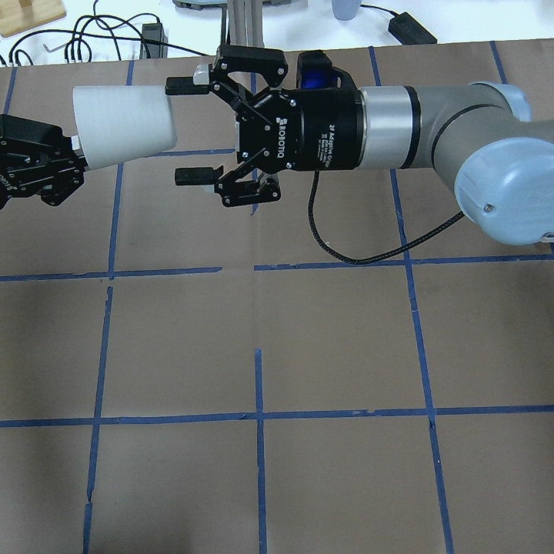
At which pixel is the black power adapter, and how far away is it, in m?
(408, 31), 1.153 m
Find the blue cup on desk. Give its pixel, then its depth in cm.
(344, 10), 118.7 cm
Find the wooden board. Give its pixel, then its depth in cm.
(11, 17), 126.2 cm
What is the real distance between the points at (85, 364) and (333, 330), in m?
0.387
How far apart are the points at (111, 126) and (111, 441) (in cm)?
48.6
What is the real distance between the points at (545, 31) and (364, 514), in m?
1.071
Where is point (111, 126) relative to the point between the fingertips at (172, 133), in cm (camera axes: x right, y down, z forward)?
-5.1, 0.0, -2.2
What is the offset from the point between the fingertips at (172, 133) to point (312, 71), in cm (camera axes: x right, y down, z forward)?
13.4, -7.0, 3.3
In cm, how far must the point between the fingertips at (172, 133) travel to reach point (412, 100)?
22.1
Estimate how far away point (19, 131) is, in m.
0.491
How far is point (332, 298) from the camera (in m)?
0.858
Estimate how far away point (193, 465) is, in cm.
76.2
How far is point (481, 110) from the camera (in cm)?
43.9
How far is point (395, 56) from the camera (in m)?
1.050
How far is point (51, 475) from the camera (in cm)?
76.7
